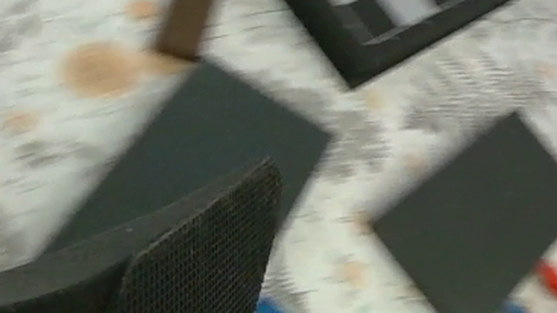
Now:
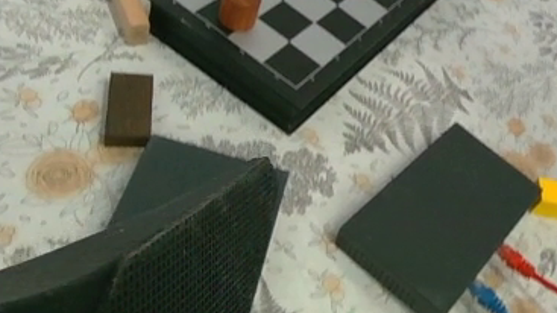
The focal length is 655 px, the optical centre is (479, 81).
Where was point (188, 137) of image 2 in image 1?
[245, 65]
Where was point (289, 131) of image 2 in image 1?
[351, 87]
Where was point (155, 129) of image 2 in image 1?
[211, 49]
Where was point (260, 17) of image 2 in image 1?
out of view
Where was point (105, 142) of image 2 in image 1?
[157, 47]
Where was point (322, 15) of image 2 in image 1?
out of view
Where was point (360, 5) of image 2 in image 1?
out of view
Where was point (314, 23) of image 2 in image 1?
out of view
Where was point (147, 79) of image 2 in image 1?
out of view
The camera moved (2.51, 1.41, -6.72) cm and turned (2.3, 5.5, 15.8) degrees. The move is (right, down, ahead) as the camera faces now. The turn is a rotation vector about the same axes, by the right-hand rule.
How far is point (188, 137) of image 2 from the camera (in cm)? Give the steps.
Match in image 1: (245, 65)
Lens distortion: small
Corrected for the turn = (245, 65) rotated by (-2.3, -5.5, -15.8) degrees = (180, 167)
Disparity in y = 167 − 137 = 30 px
Pixels from centre = 167 − 81 = 86 px
Depth = (focal length × move down − pixels from centre × move ahead) ÷ disparity = (655 × 1.41 − 86 × (-6.72)) ÷ 30 = (923.55 − (-577.92)) ÷ 30 = 1501.47 ÷ 30 = 50.0 cm
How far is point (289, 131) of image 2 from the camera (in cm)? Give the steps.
Match in image 1: (351, 87)
Lens distortion: small
Corrected for the turn = (351, 87) rotated by (-2.3, -5.5, -15.8) degrees = (295, 158)
Disparity in y = 158 − 131 = 27 px
Pixels from centre = 158 − 81 = 77 px
Depth = (focal length × move down − pixels from centre × move ahead) ÷ disparity = (655 × 1.41 − 77 × (-6.72)) ÷ 27 = (923.55 − (-517.44)) ÷ 27 = 1440.99 ÷ 27 = 53.4 cm
